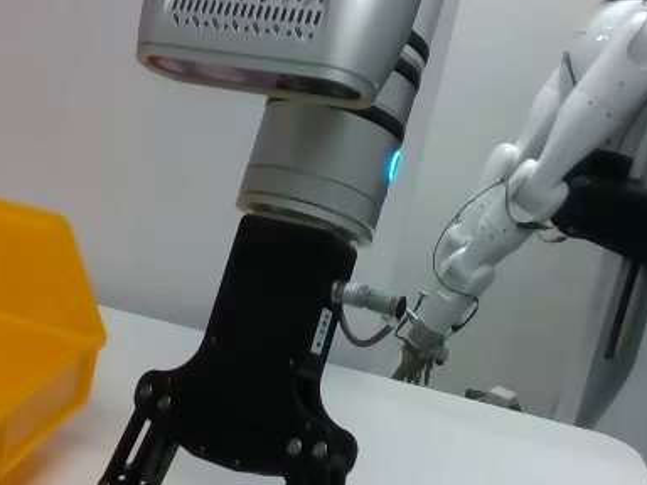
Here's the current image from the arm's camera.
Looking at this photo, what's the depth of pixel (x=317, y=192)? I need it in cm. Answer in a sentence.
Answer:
In this image, the depth of pixel (x=317, y=192) is roughly 39.2 centimetres.
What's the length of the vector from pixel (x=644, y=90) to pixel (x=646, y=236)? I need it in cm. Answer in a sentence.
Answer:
As the crow flies, pixel (x=644, y=90) to pixel (x=646, y=236) is 30.9 centimetres.
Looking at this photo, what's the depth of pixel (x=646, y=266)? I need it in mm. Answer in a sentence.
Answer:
Pixel (x=646, y=266) sits 2091 millimetres from the camera.
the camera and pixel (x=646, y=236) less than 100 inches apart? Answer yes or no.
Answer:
Yes
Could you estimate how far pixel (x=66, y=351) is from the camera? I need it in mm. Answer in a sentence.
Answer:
Pixel (x=66, y=351) appears at a camera distance of 527 millimetres.
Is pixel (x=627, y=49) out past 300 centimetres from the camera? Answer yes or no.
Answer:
No
